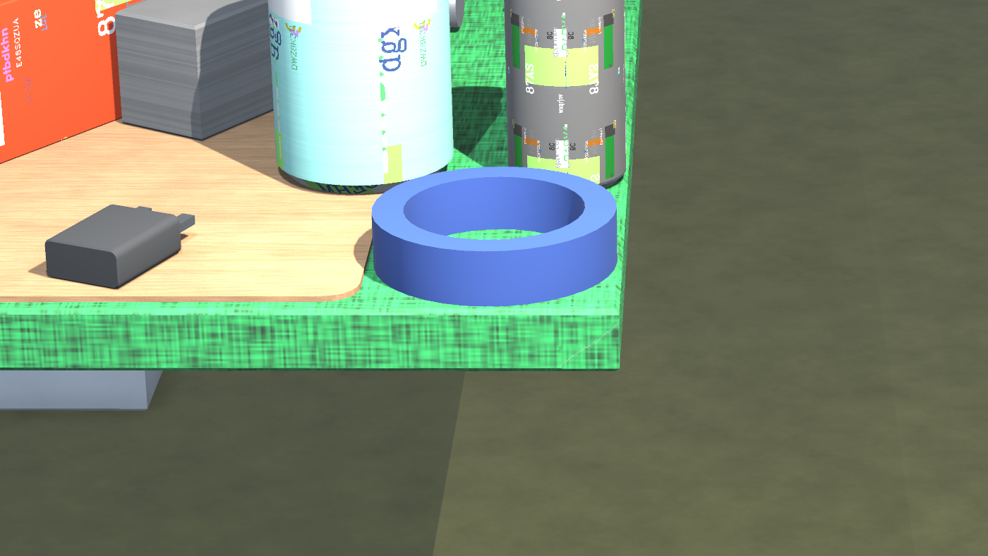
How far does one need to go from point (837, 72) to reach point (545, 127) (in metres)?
3.21

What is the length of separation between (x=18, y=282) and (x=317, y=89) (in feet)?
0.54

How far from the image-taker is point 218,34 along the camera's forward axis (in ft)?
4.85

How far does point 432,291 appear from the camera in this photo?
51.04 inches

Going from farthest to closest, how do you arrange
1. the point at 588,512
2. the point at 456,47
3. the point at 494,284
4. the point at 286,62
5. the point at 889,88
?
the point at 889,88
the point at 588,512
the point at 456,47
the point at 286,62
the point at 494,284

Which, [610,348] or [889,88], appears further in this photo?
[889,88]

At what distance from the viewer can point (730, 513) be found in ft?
10.58

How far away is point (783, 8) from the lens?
4.87 m

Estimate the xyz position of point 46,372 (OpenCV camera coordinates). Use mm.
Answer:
(-490, 103, 3488)

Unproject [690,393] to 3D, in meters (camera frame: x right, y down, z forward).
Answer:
(0.216, 0.127, 3.509)

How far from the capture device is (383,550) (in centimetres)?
316.4

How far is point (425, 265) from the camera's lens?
1294 millimetres

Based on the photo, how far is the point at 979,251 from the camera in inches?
153.15

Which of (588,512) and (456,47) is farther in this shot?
(588,512)

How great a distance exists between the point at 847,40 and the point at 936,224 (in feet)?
2.56

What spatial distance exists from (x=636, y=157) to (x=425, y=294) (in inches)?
116.42

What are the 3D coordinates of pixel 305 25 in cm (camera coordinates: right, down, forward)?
(-8.2, -11.0, 138.5)

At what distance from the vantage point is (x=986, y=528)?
10.426 feet

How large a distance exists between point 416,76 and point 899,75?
3212mm

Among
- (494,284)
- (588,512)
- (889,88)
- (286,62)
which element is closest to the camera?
(494,284)

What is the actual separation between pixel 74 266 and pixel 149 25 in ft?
0.65

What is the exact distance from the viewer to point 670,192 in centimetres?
411.5

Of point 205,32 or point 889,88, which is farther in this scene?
point 889,88
